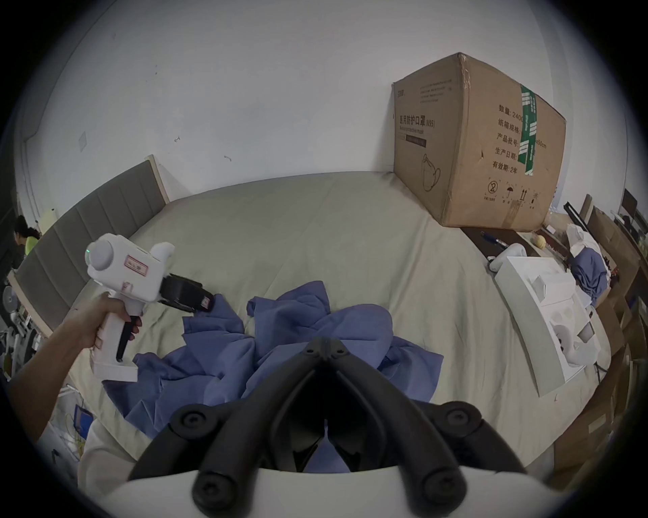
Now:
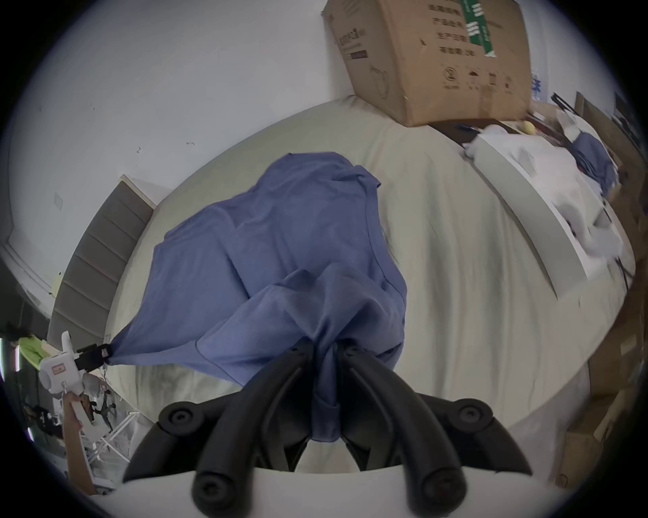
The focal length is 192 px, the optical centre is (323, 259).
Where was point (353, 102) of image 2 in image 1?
[393, 180]
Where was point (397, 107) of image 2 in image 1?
[437, 204]
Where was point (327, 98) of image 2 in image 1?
[368, 168]
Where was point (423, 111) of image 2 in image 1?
[459, 215]
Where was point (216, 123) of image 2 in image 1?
[259, 150]
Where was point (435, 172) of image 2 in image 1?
[464, 282]
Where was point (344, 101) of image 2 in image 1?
[384, 176]
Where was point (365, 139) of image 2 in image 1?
[406, 229]
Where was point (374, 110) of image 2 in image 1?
[412, 196]
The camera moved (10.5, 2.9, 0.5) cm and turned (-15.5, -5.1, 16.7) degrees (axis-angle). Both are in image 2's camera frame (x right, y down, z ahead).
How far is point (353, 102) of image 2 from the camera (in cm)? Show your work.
In image 1: (393, 180)
Lens distortion: too large to triangulate
Estimated depth: about 63.8 cm
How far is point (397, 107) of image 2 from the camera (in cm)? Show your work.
In image 1: (437, 204)
Lens distortion: too large to triangulate
Estimated depth: about 39.3 cm
